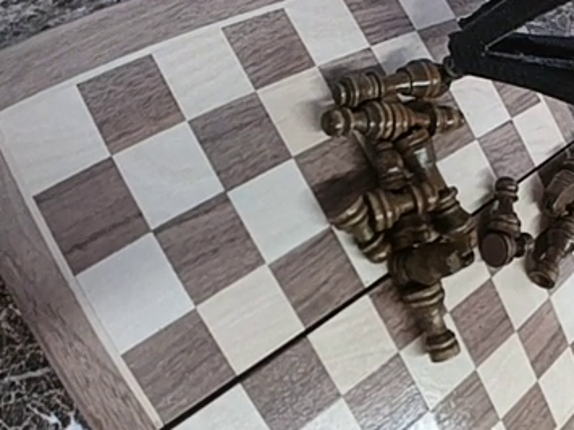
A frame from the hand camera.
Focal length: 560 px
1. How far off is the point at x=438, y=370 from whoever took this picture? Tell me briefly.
The point at x=438, y=370 has a depth from the camera of 8.7 inches.
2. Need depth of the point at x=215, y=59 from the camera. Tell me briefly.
The point at x=215, y=59 has a depth from the camera of 8.2 inches.
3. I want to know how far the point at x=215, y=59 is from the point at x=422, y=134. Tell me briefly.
Taking depth into account, the point at x=215, y=59 and the point at x=422, y=134 are 3.4 inches apart.
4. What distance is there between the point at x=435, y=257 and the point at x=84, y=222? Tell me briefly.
Measured point to point, the point at x=435, y=257 and the point at x=84, y=222 are 4.8 inches apart.
